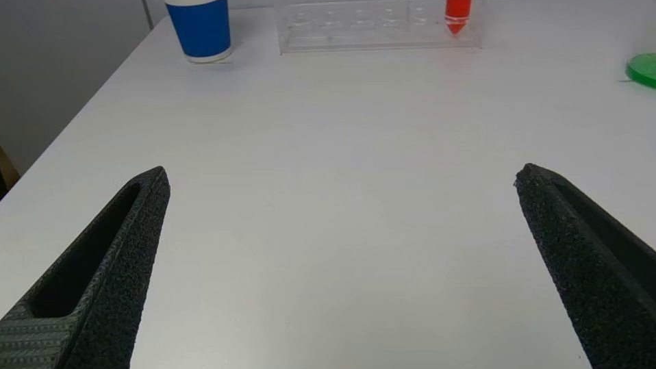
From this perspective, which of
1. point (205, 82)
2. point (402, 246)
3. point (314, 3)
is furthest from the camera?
point (314, 3)

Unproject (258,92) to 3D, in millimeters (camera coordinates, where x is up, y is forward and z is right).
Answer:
(99, 476, -75)

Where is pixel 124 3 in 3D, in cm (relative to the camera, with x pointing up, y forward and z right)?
(29.5, 70.7, -33.2)

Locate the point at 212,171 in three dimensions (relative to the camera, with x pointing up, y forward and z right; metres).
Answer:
(0.011, 0.375, -0.099)

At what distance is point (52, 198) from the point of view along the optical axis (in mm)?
360

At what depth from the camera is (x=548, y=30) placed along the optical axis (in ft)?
1.854

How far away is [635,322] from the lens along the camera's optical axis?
0.077m

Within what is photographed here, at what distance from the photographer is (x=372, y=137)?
0.402m

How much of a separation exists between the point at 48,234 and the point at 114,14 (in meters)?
0.528

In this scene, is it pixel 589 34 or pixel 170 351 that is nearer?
pixel 170 351

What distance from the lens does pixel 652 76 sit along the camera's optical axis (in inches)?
17.44

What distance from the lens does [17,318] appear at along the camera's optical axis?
0.071 metres

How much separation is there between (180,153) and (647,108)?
1.419ft

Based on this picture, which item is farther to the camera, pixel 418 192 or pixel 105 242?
pixel 418 192

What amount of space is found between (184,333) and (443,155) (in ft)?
0.804

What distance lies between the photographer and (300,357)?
0.245 metres

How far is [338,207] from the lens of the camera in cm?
33.5

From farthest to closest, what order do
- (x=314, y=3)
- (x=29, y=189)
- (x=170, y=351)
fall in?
(x=314, y=3) → (x=29, y=189) → (x=170, y=351)

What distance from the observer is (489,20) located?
599mm

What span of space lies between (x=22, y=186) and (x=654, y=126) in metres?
0.558

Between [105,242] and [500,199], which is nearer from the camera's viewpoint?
[105,242]

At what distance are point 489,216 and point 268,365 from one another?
18.5 centimetres

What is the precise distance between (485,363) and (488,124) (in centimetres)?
23.7
